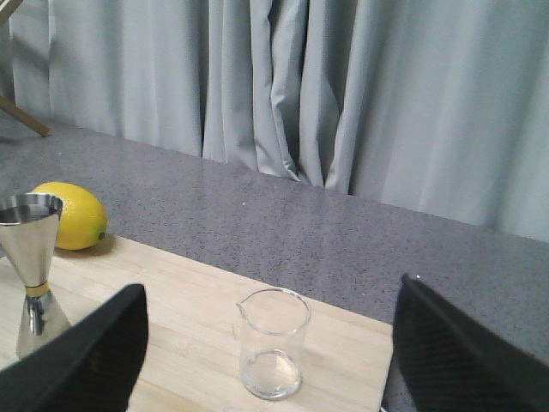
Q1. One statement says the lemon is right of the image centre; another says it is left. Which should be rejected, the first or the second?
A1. The first.

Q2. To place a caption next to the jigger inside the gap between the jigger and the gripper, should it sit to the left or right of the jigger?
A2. Right.

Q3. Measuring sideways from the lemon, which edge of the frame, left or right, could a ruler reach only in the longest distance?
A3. Right.

